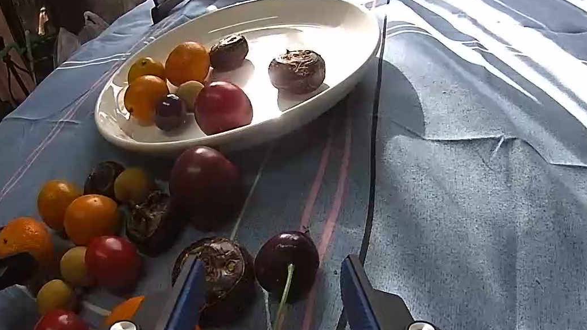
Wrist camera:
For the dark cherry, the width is 2.9 cm.
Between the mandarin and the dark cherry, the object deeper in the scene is the mandarin.
